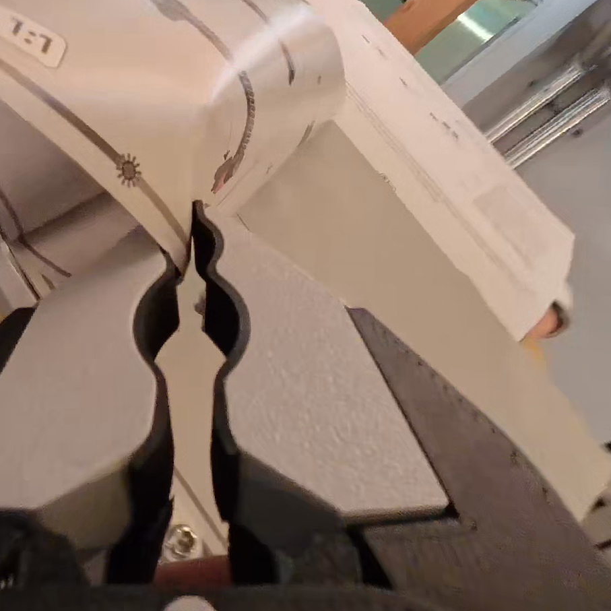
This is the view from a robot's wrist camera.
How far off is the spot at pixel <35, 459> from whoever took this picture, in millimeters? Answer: The depth is 65 millimeters.
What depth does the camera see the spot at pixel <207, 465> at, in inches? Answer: Approximately 8.9 inches.
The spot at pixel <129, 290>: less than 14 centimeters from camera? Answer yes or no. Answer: yes
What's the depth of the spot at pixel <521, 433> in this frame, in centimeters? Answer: I'd say 30.2 centimeters.
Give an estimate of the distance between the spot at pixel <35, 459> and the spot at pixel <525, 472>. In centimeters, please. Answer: They're about 6.2 centimeters apart.
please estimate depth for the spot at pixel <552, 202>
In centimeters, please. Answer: The depth is 438.5 centimeters.
